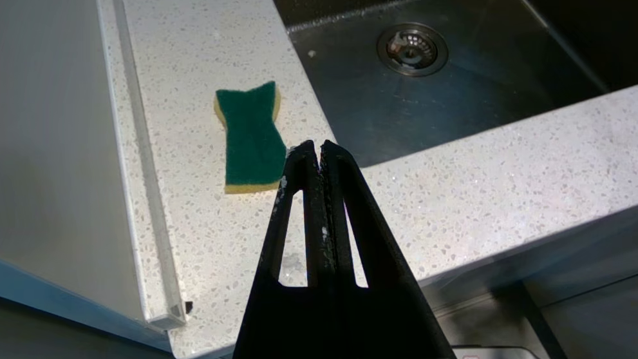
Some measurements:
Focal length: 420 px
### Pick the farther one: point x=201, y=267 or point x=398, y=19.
point x=398, y=19

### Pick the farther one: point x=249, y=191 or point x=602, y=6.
point x=602, y=6

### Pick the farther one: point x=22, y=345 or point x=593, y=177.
point x=593, y=177

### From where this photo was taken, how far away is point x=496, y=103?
26.4 inches

